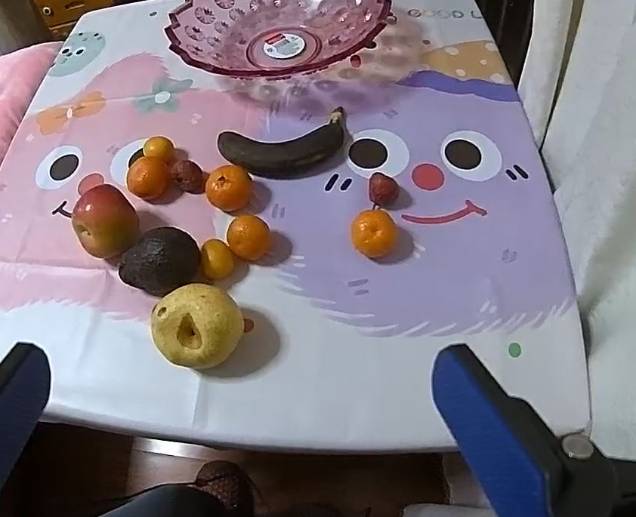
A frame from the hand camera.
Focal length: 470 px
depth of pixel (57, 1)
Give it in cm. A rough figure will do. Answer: 129
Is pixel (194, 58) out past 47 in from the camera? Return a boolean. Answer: False
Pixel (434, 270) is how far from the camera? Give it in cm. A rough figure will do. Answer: 40
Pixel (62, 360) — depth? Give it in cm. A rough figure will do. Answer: 38
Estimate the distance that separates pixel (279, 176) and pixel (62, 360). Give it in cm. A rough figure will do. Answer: 28
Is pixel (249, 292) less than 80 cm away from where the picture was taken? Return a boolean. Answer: True
